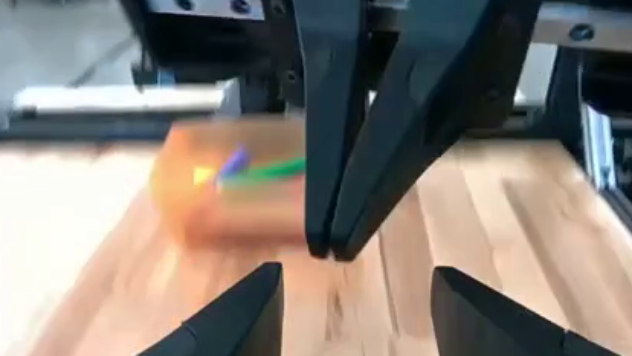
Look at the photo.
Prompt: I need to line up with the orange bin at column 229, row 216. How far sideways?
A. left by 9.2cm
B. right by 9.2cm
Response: A

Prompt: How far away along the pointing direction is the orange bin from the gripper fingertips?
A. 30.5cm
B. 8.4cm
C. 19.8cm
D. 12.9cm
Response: A

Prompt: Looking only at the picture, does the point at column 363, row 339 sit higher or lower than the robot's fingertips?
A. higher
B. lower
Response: B

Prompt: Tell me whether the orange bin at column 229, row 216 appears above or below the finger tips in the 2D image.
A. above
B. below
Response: A

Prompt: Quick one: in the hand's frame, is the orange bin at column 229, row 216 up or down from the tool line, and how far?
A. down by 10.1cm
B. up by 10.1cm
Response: A

